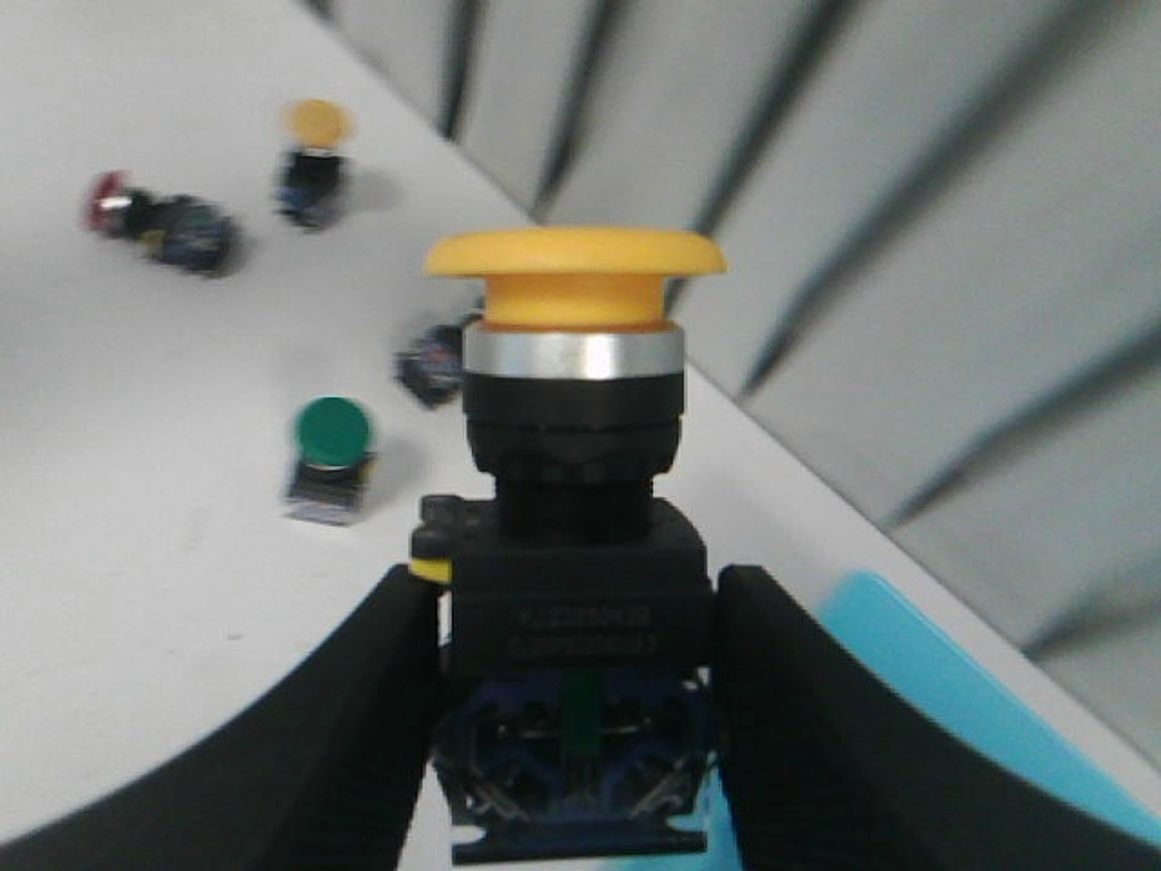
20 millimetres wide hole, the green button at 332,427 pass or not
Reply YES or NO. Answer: NO
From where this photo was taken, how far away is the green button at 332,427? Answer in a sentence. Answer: I'd estimate 433 millimetres.
